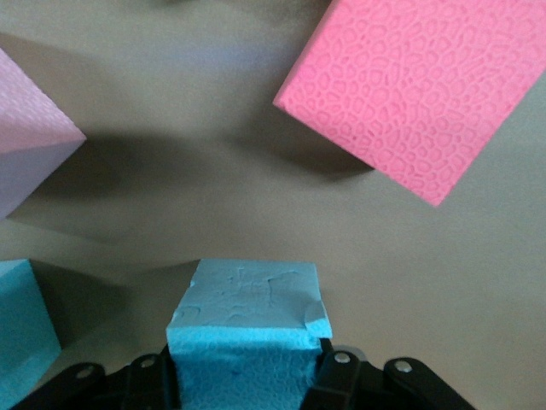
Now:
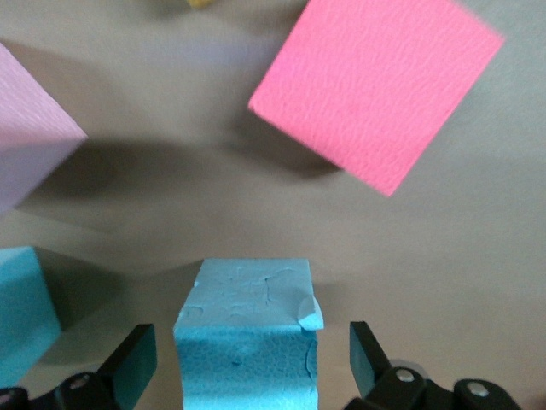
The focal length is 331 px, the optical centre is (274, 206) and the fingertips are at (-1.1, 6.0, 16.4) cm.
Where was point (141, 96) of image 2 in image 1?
[145, 93]
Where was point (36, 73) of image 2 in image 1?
[28, 68]
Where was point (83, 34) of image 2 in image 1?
[80, 24]
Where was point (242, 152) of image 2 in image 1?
[257, 153]
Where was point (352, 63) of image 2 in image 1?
[400, 52]
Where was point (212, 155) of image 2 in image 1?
[225, 157]
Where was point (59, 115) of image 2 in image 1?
[55, 115]
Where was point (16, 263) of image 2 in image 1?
[11, 278]
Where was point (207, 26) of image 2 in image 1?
[219, 13]
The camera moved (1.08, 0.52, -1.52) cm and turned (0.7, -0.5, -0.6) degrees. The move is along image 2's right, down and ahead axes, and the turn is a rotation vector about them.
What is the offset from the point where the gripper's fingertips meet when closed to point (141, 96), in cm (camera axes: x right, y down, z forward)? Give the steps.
In image 1: (145, 93)
Lens distortion: small
Corrected for the turn = (145, 93) rotated by (-0.7, 0.5, 0.6) degrees = (150, 97)
Parallax in x = 150 - 141 = 9 px, too small to triangulate
Estimated depth ~ 16.3 cm
Right of the camera = (x - centre x) * depth / focal length = (141 - 274) * 16.3 / 331 = -6.5 cm
Down from the camera = (y - centre y) * depth / focal length = (96 - 206) * 16.3 / 331 = -5.4 cm
Offset = (right, down, depth) - fingertips = (-6.5, -5.4, 16.3) - (-1.1, 6.0, 16.4) = (-5.4, -11.4, -0.1) cm
Between the fingers? no
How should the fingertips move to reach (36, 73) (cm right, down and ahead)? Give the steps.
In image 1: (28, 68)
Lens distortion: small
Corrected for the turn = (28, 68) rotated by (-0.7, 0.5, 0.6) degrees = (35, 71)
Parallax in y = 71 - 73 = -2 px, too small to triangulate
Estimated depth ~ 15.9 cm
Right of the camera ~ -11.6 cm
Down from the camera ~ -6.4 cm
Offset = (right, down, depth) - fingertips = (-11.6, -6.4, 15.9) - (-1.1, 6.0, 16.4) = (-10.5, -12.4, -0.5) cm
Between the fingers? no
